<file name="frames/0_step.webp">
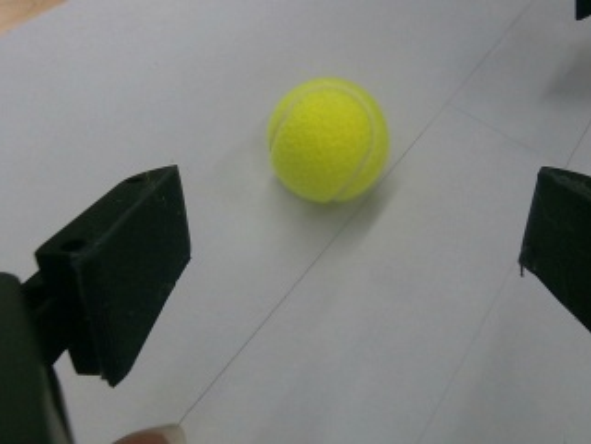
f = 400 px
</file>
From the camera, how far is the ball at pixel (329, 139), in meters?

0.193m from the camera.

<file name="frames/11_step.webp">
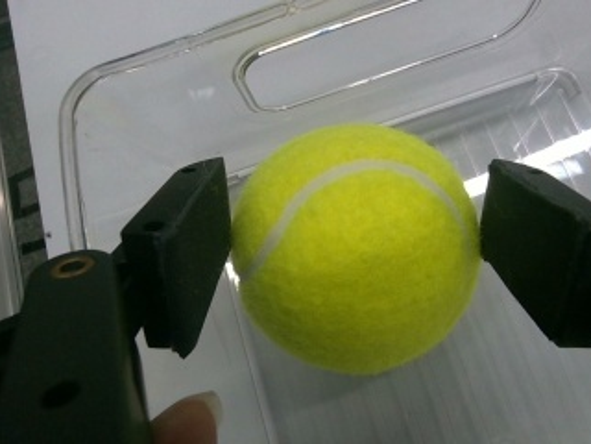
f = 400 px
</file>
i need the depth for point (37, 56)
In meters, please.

Estimated at 0.201m.

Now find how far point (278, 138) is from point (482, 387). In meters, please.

It's about 0.118m.

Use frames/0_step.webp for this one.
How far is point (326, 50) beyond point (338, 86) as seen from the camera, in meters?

Estimated 0.111m.

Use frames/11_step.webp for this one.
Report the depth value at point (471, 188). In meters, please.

Somewhere near 0.141m.

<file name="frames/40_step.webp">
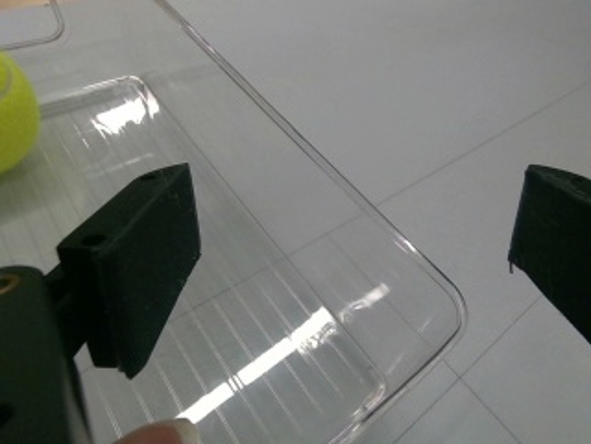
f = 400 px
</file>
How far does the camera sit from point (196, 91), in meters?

Close to 0.273m.

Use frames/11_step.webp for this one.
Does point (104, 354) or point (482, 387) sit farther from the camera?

Probably point (482, 387).

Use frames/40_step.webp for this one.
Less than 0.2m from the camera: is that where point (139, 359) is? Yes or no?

Yes.

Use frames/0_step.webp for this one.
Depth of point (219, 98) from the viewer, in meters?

Roughly 0.286m.

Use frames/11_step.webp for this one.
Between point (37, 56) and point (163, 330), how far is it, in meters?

approx 0.184m

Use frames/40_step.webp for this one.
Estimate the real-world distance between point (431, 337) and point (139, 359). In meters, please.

Around 0.133m.

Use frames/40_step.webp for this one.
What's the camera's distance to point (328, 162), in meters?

It's roughly 0.239m from the lens.

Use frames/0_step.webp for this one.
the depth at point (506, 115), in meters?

Somewhere near 0.282m.

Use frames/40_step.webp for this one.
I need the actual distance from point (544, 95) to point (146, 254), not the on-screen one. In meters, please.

I get 0.345m.

